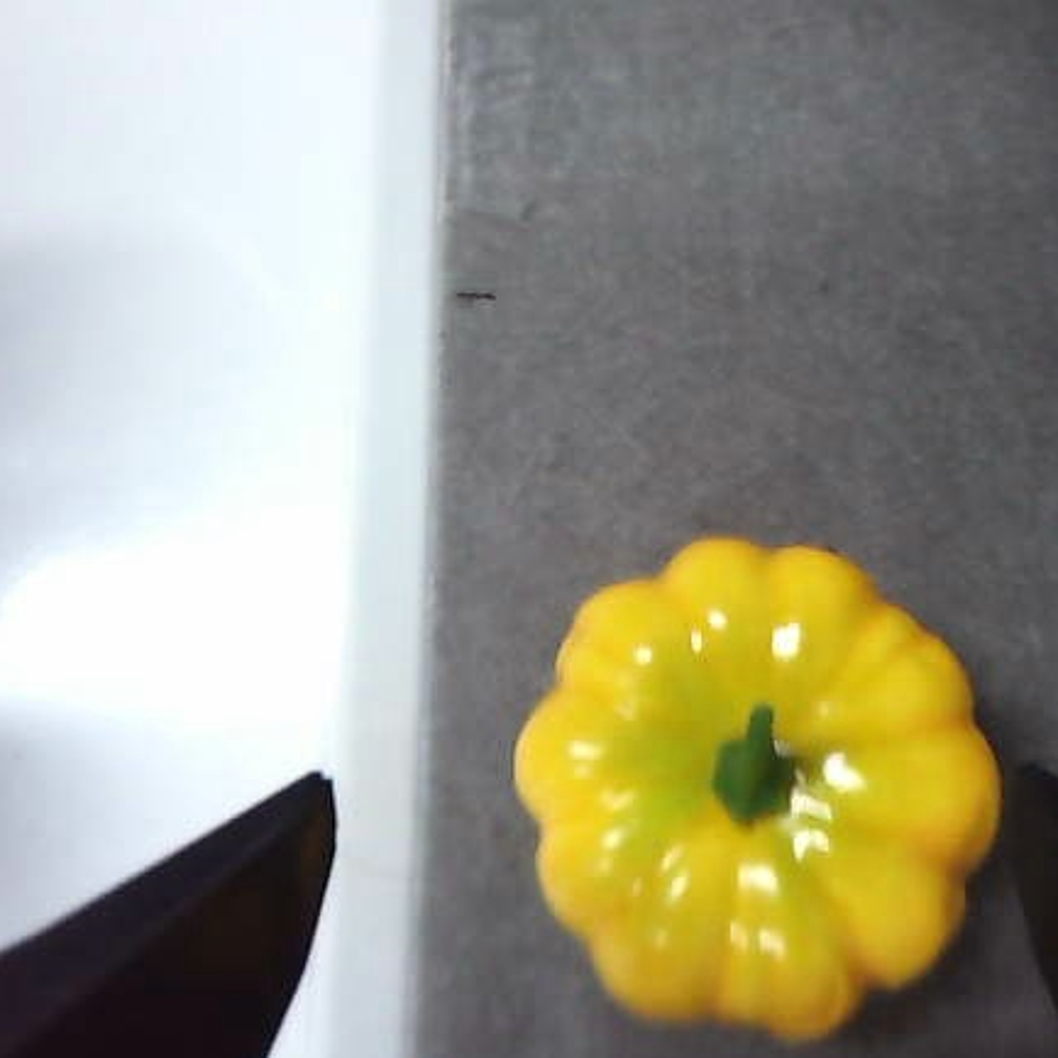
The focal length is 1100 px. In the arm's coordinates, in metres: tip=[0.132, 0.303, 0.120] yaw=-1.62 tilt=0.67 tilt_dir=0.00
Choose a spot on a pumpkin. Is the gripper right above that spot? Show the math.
Pumpkin: pixel (756, 778)
Spot straight below the gripper: (685, 825)
Offset right in the image ≈ 0.011 m
Offset up in the image ≈ 0.007 m
Image right, in the arm's axes = (cos(yaw), sin(yaw)) = (cos(-1.62), sin(-1.62)) = (-0.049, -0.999)
Image up, in the arm's axes = (-sin(yaw), cos(yaw)) = (0.999, -0.049)
Move = offset right × image right + offset up × image up = 0.011 × (-0.049, -0.999) + 0.007 × (0.999, -0.049) = (0.006, -0.011) m
New position = tip + move = (0.132, 0.303) + (0.006, -0.011) = (0.138, 0.292) m
Distance to move = √(0.006² + (-0.011)²) = 0.013 m
Lined up (within 0.02 m)? 0.013 < 0.02, so yes
